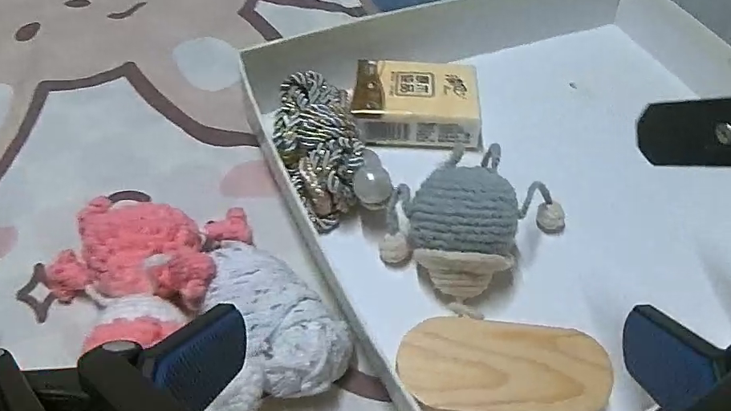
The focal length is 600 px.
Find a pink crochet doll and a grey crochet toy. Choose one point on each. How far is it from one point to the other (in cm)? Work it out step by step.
Pink crochet doll: pixel (139, 265), depth: about 23.2 cm
Grey crochet toy: pixel (464, 214), depth: about 26.0 cm
Difference across the image: about 14.1 cm
Depth difference = 26.0 - 23.2 = 2.8 cm
Total distance = sqrt(difference across the image^2 + depth difference^2) = sqrt(14.1^2 + 2.8^2) = 14.4 cm
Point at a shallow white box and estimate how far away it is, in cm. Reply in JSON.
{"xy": [571, 59], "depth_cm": 42.8}
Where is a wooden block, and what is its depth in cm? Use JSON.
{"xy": [491, 377], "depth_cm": 23.1}
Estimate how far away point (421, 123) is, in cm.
33.5
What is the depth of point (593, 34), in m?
0.457
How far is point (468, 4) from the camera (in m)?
0.389
